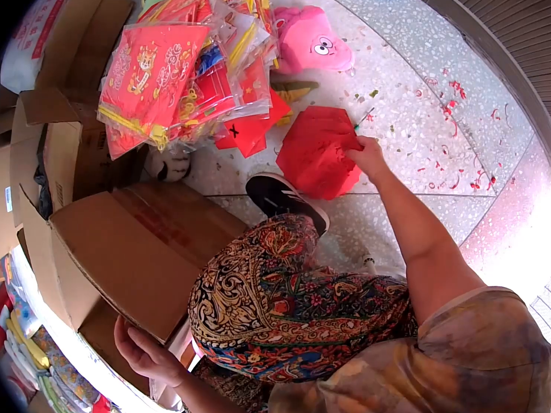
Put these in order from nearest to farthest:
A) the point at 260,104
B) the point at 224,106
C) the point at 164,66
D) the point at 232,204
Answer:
the point at 164,66 < the point at 224,106 < the point at 260,104 < the point at 232,204

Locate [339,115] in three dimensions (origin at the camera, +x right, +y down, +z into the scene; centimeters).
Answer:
(13.5, -20.1, 46.1)

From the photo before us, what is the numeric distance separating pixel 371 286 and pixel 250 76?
42.5 cm

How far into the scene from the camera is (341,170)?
1.563 feet

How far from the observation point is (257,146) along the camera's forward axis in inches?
17.53

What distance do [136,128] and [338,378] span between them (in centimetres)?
42.5

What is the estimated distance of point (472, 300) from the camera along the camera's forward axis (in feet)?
0.38

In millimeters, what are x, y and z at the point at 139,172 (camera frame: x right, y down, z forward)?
(-453, -111, 654)

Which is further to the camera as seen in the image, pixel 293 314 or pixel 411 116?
pixel 411 116

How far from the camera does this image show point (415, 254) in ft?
0.91

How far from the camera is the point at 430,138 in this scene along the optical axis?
1.545 feet

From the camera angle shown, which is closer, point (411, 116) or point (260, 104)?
point (260, 104)

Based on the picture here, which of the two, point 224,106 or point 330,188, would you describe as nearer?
point 224,106

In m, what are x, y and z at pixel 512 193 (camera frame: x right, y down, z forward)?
(0.752, -0.052, 0.432)

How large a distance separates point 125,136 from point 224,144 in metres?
0.24

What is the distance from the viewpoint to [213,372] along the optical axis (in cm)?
38.8

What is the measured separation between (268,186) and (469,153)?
56.0cm

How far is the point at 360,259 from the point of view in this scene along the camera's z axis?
594mm

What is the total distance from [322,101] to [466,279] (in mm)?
488

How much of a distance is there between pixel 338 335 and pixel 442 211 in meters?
0.52

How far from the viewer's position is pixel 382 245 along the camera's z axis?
576 mm

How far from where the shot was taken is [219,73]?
12.84 inches

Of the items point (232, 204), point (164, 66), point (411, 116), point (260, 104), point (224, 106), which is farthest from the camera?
point (232, 204)
